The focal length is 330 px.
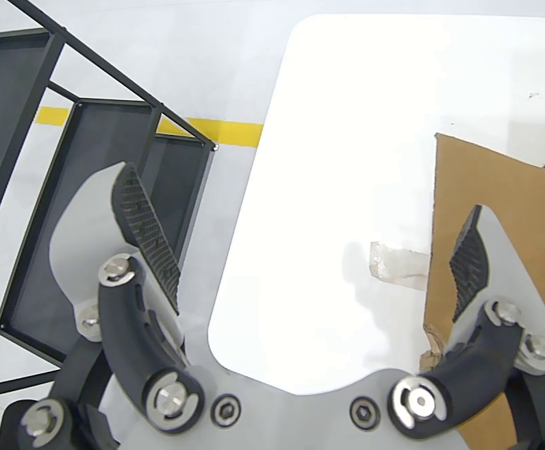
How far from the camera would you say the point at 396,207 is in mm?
446

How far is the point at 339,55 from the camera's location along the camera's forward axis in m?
0.51

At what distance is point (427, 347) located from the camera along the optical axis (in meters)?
0.41

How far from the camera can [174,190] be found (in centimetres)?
120.7

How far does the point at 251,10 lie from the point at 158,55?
1.567ft

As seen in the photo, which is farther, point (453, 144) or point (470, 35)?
point (470, 35)

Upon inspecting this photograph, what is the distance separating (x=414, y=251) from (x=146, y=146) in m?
0.81

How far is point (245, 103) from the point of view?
1255mm

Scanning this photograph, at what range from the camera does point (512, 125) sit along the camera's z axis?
0.41 m

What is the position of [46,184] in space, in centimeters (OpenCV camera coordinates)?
(-71.8, -12.7, 105.1)

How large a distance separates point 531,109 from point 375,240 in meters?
0.28

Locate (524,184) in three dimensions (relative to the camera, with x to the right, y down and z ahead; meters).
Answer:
(0.205, -0.031, 0.248)

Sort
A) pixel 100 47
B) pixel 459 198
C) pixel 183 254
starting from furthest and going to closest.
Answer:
pixel 100 47 > pixel 183 254 > pixel 459 198

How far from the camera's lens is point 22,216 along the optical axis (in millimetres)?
1569

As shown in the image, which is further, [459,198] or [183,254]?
[183,254]

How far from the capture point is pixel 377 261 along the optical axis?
0.44 meters

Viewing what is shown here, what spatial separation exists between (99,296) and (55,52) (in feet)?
2.65

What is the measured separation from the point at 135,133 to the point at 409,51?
82.2 centimetres

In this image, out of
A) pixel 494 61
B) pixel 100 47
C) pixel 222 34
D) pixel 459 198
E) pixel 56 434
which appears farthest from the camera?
pixel 100 47

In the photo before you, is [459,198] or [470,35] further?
[470,35]

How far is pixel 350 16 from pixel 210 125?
87.9 centimetres

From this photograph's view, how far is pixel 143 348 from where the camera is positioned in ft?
0.25

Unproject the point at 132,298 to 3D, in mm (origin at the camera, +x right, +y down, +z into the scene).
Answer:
(-35, 18, 86)
